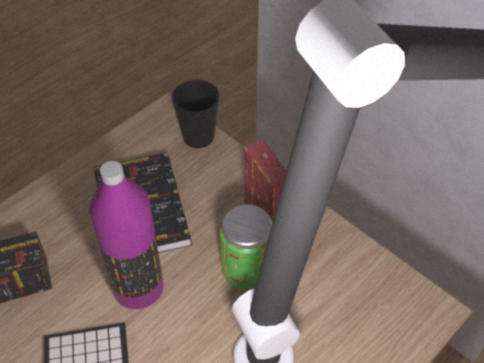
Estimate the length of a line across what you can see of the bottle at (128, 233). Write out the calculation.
True size ≈ 8.4 cm
Opposite edges: (98, 242), (154, 227)
Size in pixels = √((154 − 98)² + (242 − 227)²) = 58 px
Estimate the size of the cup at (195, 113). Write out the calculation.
True size ≈ 13.5 cm
Opposite edges: (195, 79), (195, 147)
Size in pixels = 147 − 79 = 68 px
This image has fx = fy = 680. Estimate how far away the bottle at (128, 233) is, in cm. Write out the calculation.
Depth = focal length × true size / size in pixels = 680 × 8.4 / 58 = 98.5 cm
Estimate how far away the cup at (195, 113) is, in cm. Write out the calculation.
Depth = focal length × true size / size in pixels = 680 × 13.5 / 68 = 135.0 cm
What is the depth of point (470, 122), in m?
1.308
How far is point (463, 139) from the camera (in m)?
1.344
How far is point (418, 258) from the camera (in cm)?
168.1
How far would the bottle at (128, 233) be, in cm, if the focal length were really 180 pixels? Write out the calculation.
Depth = focal length × true size / size in pixels = 180 × 8.4 / 58 = 26.1 cm
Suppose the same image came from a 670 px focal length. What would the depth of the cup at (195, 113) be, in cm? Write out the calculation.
Depth = focal length × true size / size in pixels = 670 × 13.5 / 68 = 133.0 cm
